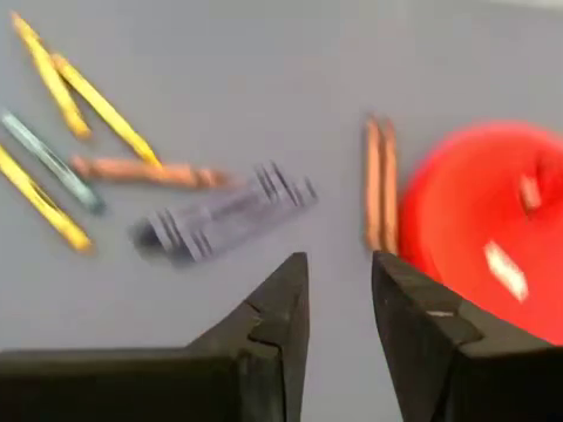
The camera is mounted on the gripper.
Prompt: I need to know: is pixel (331, 69) nearer the camera than pixel (239, 298) is?
Response: No.

Prompt: From where this photo was taken, how far away is pixel (551, 338)? Tell me briefly.
Response: About 19.6 cm from the camera.

Prompt: the depth at pixel (70, 39)? Tell me briefly.
Response: 25.2 cm from the camera.

Prompt: Is pixel (19, 140) less than 10 cm away from where the picture was taken?
Response: No.

Prompt: For this image, is pixel (321, 322) less than 40 cm away from the camera?
Response: Yes.

Prompt: What depth would a depth sensor at the camera report for pixel (296, 94)? Answer in a sentence.
Response: Pixel (296, 94) sits about 25.7 cm away.

Prompt: I need the actual distance from pixel (321, 322) to pixel (551, 338), not the on-screen one. Answer in a sentence.
Response: They're about 12.4 cm apart.

